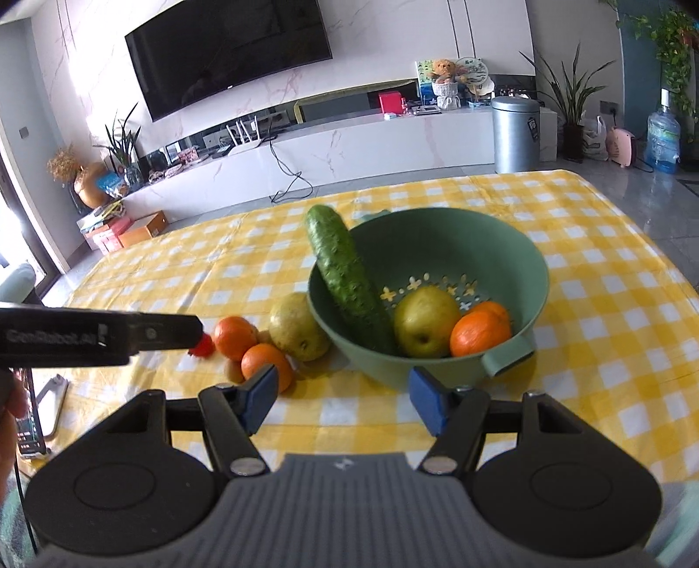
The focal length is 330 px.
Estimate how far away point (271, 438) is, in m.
0.25
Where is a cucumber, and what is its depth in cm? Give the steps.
Location: (340, 267)
Endpoints: (329, 291), (366, 274)
Size in the image = sqrt((366 - 329)^2 + (291 - 274)^2) = 41 px
Actual size ≈ 3.3 cm
Depth = focal length * actual size / size in the image = 330 * 3.3 / 41 = 26.6 cm
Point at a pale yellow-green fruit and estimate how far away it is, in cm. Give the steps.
Location: (297, 334)
Endpoints: (280, 301), (311, 360)
Size in the image = sqrt((311 - 280)^2 + (360 - 301)^2) = 67 px
Actual size ≈ 6.0 cm
Depth = focal length * actual size / size in the image = 330 * 6.0 / 67 = 29.6 cm
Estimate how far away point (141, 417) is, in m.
0.07
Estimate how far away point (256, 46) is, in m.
1.37
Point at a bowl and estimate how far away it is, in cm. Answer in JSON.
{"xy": [467, 253], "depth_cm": 32.5}
